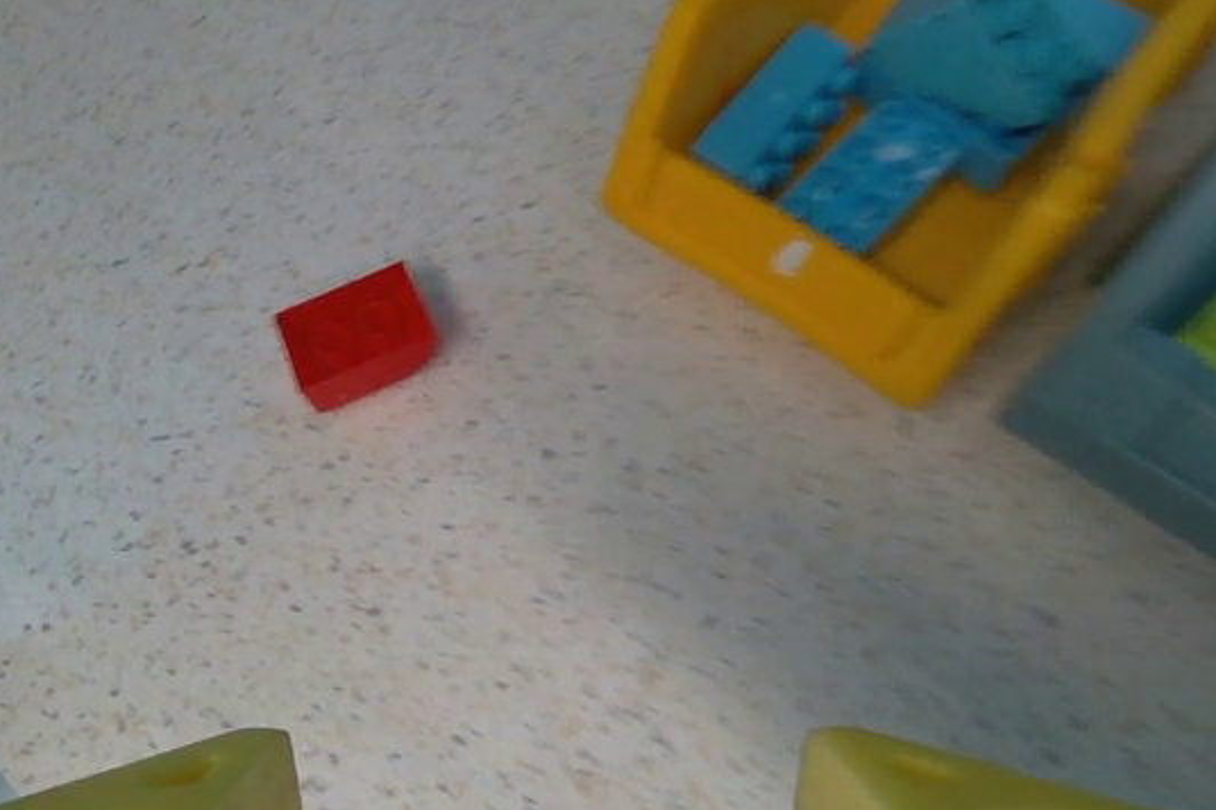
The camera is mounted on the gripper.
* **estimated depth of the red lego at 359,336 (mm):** 288
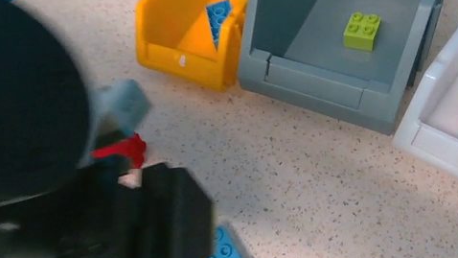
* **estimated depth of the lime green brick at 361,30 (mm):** 392
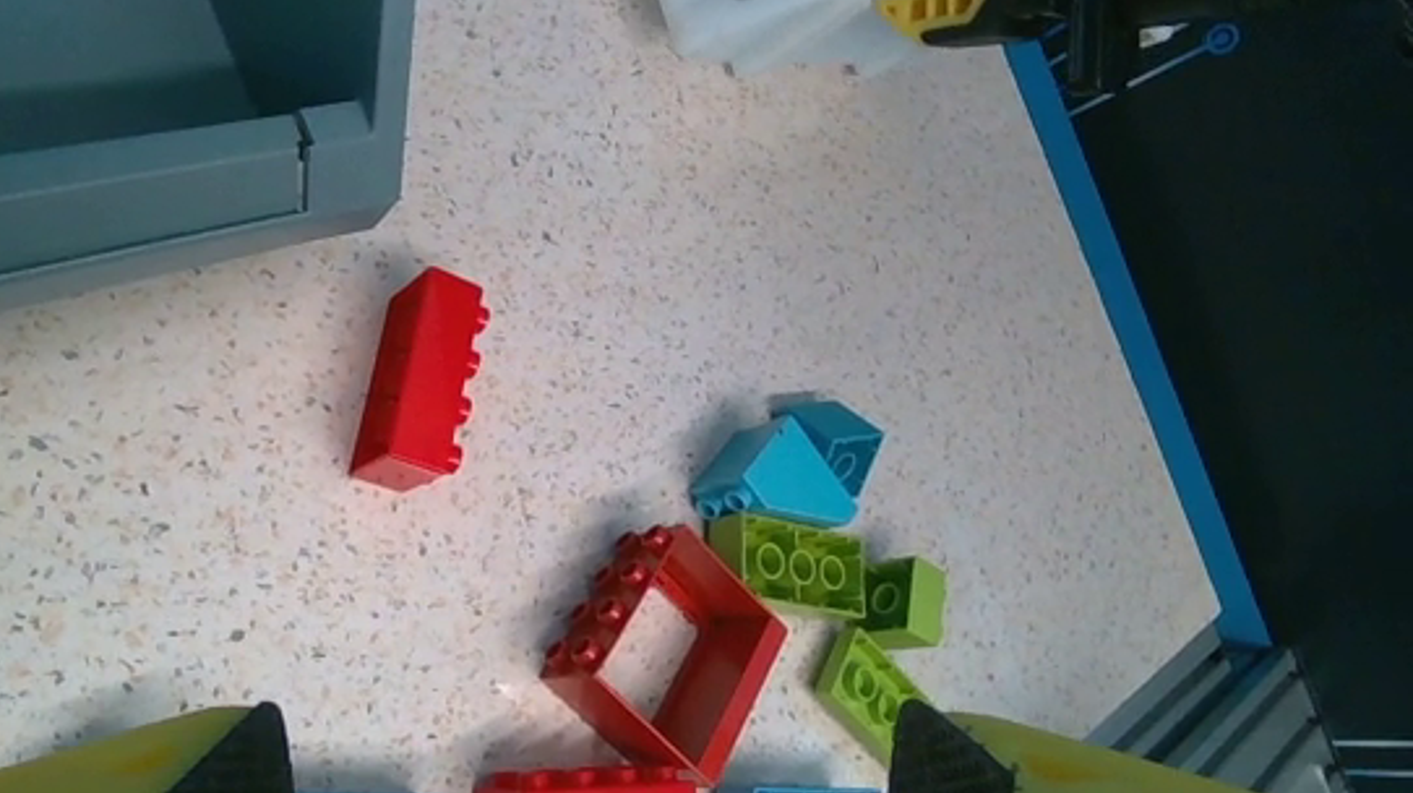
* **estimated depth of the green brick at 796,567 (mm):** 391
